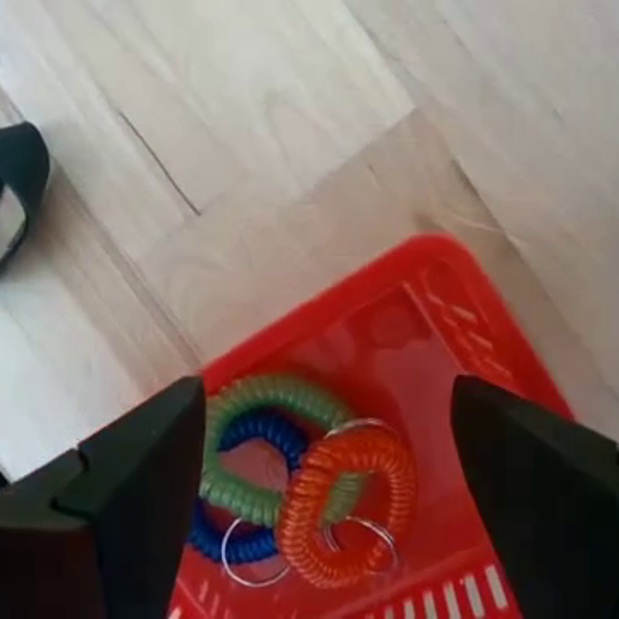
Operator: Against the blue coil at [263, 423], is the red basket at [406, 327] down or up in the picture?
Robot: up
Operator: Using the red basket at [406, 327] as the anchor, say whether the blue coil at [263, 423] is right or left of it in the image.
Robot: left
